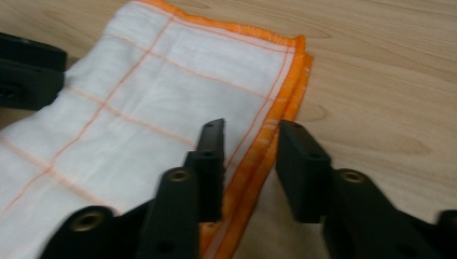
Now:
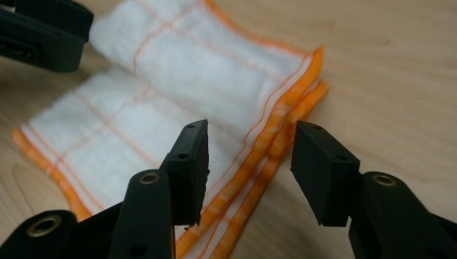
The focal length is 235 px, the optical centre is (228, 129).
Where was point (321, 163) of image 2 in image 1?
on the gripper
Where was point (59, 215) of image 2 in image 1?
on the gripper
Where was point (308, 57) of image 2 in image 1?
moved
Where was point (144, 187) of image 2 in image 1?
on the gripper
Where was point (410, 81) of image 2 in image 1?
hidden
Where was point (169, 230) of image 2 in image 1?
on the gripper
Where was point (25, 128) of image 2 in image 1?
out of view
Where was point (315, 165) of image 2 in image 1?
on the gripper
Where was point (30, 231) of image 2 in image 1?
on the gripper
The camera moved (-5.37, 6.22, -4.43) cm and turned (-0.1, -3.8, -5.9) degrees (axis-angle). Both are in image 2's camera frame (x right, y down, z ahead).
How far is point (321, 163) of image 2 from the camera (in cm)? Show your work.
Same point in image 1: it moves with the camera, so can't triangulate
Depth ~ 7.2 cm
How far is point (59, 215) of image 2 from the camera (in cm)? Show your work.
Same point in image 1: it moves with the camera, so can't triangulate
Depth ~ 5.6 cm
